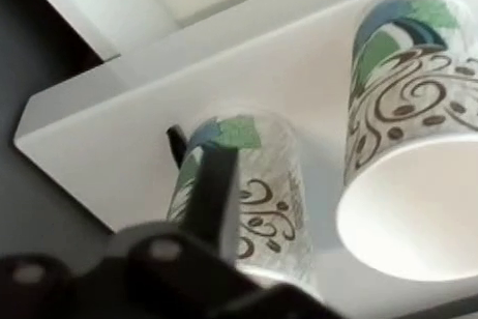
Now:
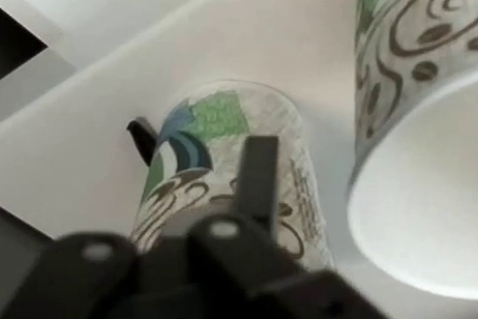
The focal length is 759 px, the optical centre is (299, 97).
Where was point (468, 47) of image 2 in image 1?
[422, 122]
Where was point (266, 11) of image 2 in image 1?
[284, 64]
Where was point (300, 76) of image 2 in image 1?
[300, 111]
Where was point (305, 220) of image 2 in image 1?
[296, 215]
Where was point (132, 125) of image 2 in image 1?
[170, 130]
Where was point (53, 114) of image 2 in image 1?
[111, 116]
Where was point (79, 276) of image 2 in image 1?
on the gripper
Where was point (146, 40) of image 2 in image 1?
[192, 73]
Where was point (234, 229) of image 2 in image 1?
on the gripper
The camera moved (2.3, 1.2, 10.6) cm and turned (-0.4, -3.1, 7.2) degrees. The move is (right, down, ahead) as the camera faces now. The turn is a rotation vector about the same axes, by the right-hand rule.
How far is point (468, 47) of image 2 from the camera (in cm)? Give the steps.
Same point in image 1: (422, 122)
Lens distortion: small
Corrected for the turn = (422, 122) rotated by (0.4, 3.1, -7.2) degrees = (466, 99)
Shift in y = 99 - 47 = 52 px
Pixels from centre = 99 - 97 = 2 px
Depth = (focal length * move down - pixels from centre * move ahead) / shift = (759 * 1.2 - 2 * 10.6) / 52 = (910.8 - 21.2) / 52 = 889.6 / 52 = 17.1 cm
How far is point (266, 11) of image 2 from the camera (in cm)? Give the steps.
Same point in image 1: (284, 64)
Lens distortion: small
Corrected for the turn = (284, 64) rotated by (0.4, 3.1, -7.2) degrees = (321, 58)
Shift in x = 321 - 266 = 55 px
Pixels from centre = 321 - 299 = 22 px
Depth = (focal length * move right - pixels from centre * move ahead) / shift = (759 * 2.3 - 22 * 10.6) / 55 = (1745.7 - 233.2) / 55 = 1512.5 / 55 = 27.5 cm
